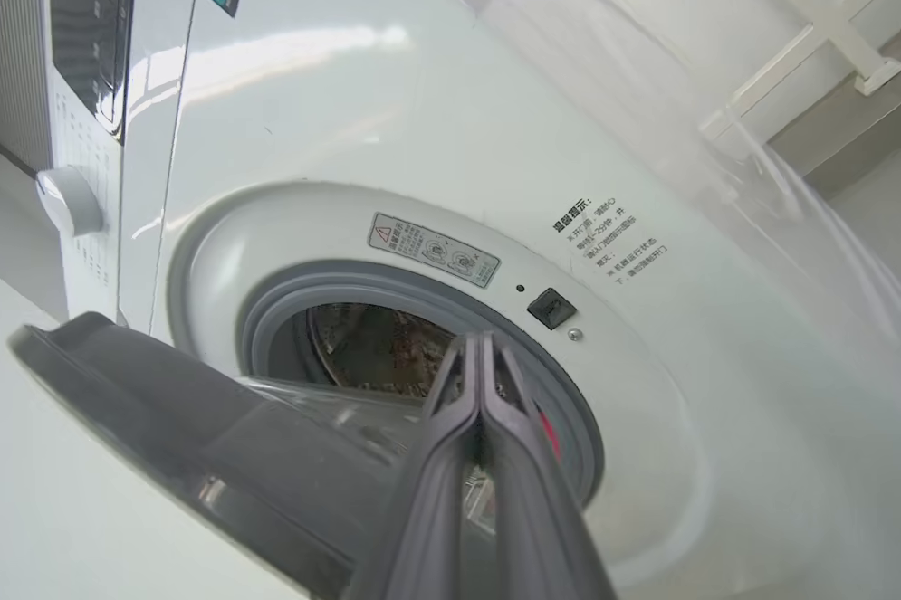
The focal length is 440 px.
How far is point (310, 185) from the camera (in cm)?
25.2
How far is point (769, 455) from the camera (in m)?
0.241
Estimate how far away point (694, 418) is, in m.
0.253
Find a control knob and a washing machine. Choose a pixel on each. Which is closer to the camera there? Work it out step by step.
Control knob: pixel (71, 202), depth: about 31.1 cm
Washing machine: pixel (394, 111), depth: about 20.3 cm
Depths: 20.3 < 31.1
Closer: washing machine
